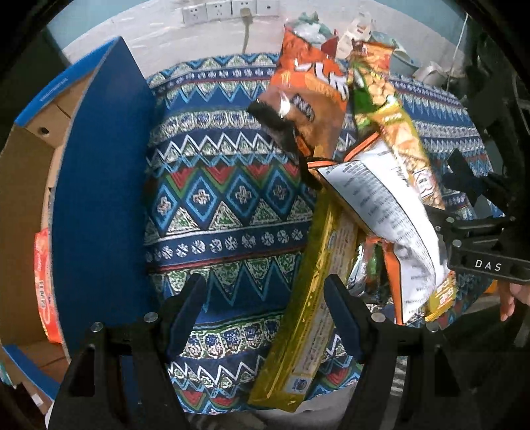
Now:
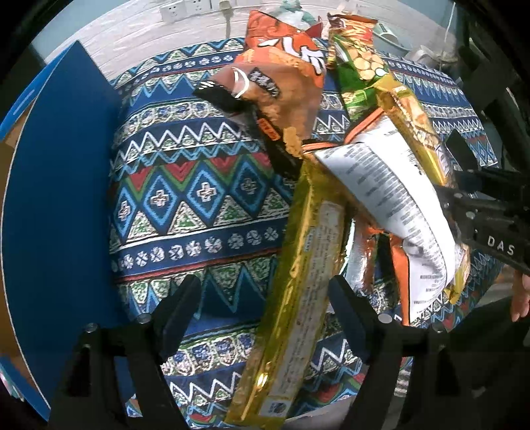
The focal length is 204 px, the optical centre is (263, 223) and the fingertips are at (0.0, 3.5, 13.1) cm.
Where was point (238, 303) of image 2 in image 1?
[267, 292]
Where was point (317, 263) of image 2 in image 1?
[337, 259]
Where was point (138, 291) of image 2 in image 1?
[176, 280]
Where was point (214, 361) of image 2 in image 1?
[242, 345]
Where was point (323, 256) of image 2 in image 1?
[342, 254]
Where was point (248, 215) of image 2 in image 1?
[278, 217]
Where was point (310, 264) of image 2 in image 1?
[332, 259]
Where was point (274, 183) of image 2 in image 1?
[300, 191]
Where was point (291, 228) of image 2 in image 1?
[314, 231]
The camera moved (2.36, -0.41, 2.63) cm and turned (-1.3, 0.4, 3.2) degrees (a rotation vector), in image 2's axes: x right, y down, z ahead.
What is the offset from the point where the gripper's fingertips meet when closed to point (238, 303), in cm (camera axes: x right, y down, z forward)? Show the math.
In image 1: (267, 292)
Lens distortion: too large to triangulate
Depth by eye: about 13.8 cm
Right of the camera: about -1.8 cm
Down from the camera: about 5.8 cm
From the fingertips = (right, down, depth) - fingertips = (-1.8, 5.8, 13.8) - (0.0, 3.5, 13.1) = (-1.8, 2.3, 0.7) cm
Is that point where the fingertips would close? no
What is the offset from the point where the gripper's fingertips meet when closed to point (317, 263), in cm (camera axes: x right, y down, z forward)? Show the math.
In image 1: (337, 259)
Lens distortion: too large to triangulate
Depth by eye: about 12.1 cm
Right of the camera: about 3.3 cm
Down from the camera: about 2.5 cm
From the fingertips = (right, down, depth) - fingertips = (3.3, 2.5, 12.1) - (0.0, 3.5, 13.1) = (3.3, -1.0, -1.0) cm
Is that point where the fingertips would close? maybe
